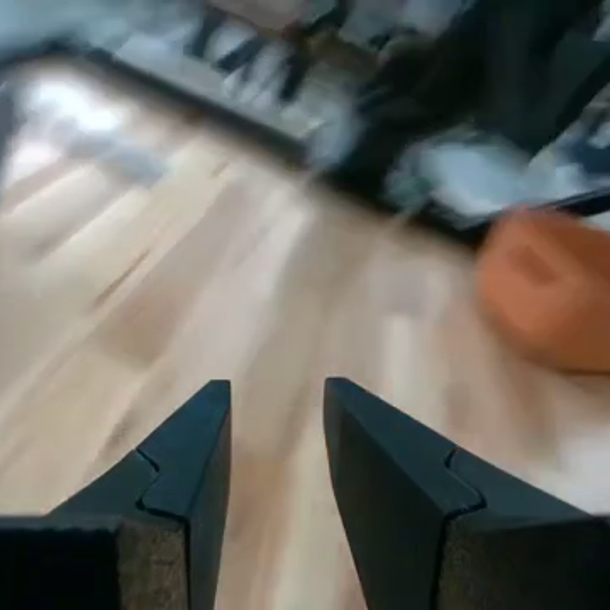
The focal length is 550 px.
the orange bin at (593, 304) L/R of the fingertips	Right.
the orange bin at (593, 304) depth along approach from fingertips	277 millimetres.
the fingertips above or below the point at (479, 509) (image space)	Above.
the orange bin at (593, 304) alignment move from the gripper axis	Right 250 millimetres, down 76 millimetres.
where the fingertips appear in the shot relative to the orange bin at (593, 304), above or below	Below.
